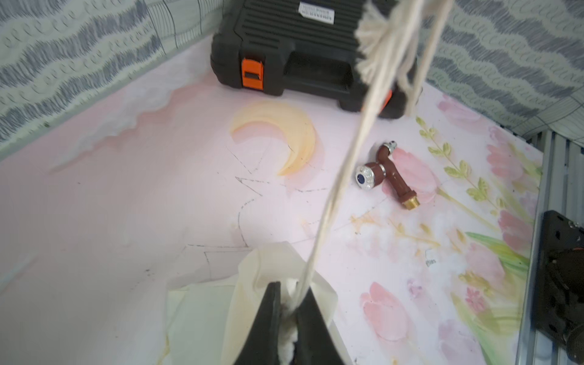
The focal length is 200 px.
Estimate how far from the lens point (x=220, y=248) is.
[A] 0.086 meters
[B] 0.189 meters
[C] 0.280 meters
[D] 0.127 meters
C
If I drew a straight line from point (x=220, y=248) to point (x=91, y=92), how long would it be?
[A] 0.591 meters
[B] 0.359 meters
B
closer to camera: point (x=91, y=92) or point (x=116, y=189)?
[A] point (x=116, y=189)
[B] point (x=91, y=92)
A
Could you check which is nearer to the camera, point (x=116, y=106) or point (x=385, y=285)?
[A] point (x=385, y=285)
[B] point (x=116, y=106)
A
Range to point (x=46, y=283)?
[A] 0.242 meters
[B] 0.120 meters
A
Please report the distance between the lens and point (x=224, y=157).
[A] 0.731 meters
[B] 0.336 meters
B
